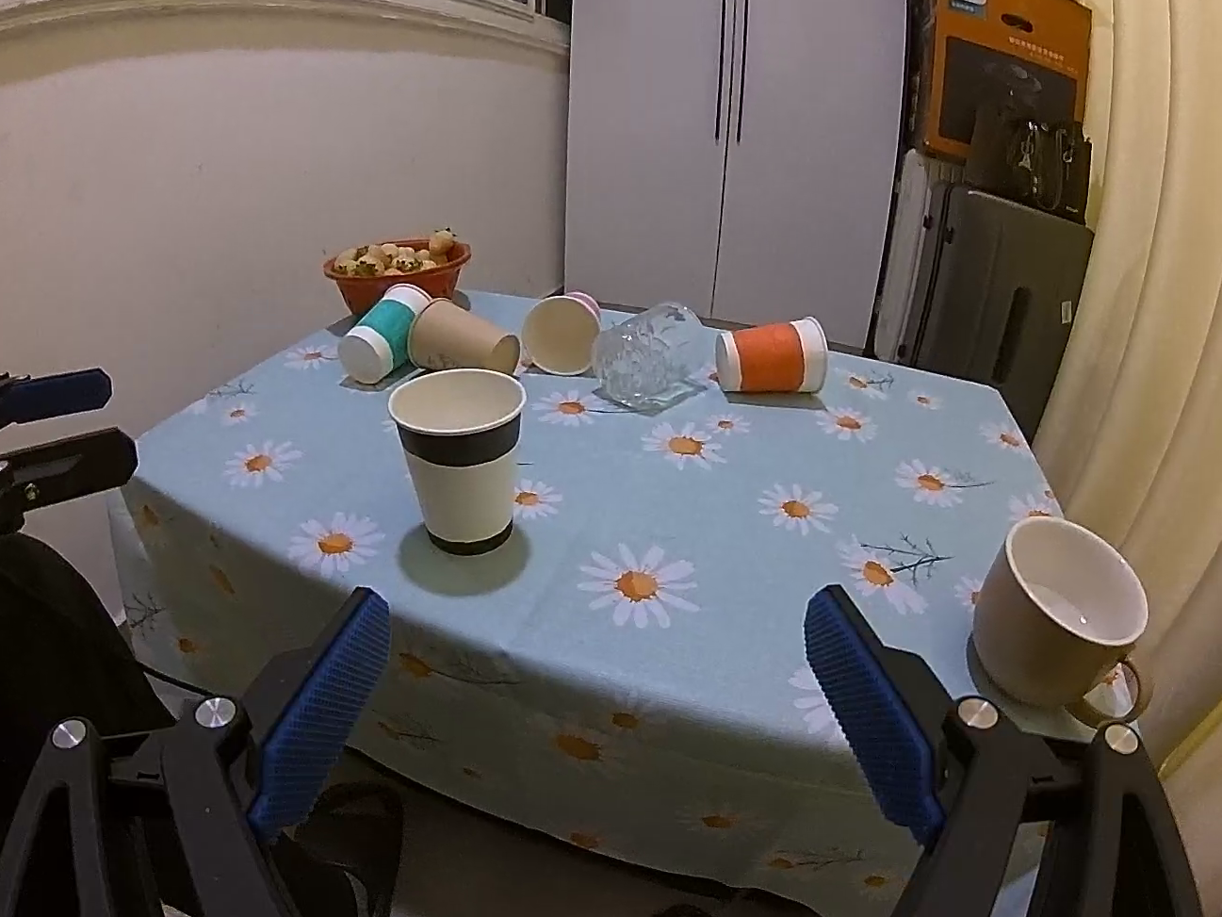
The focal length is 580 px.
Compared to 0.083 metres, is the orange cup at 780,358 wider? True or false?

False

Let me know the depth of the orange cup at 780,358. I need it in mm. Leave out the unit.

485

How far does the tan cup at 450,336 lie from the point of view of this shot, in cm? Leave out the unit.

49.5

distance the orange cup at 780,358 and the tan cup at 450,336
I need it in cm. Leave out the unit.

29.0

